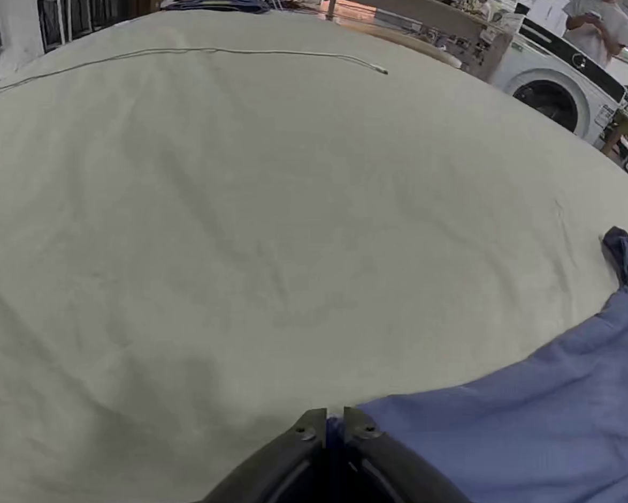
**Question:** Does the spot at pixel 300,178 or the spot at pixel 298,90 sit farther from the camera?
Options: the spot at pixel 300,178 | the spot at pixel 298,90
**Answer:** the spot at pixel 298,90

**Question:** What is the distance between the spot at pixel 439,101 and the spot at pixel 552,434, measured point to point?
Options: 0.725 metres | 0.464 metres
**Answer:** 0.464 metres

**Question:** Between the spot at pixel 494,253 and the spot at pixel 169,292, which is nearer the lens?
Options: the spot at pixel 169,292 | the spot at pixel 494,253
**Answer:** the spot at pixel 169,292

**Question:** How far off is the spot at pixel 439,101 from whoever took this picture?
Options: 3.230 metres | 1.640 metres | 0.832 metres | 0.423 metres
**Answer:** 0.423 metres

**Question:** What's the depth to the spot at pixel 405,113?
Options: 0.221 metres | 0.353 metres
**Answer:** 0.353 metres

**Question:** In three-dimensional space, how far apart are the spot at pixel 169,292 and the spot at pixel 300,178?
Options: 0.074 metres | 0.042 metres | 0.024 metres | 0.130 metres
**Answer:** 0.130 metres

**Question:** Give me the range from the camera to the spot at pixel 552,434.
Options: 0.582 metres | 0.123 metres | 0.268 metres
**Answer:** 0.123 metres

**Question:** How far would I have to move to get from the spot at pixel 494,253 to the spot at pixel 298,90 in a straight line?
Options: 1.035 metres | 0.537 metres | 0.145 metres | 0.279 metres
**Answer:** 0.279 metres

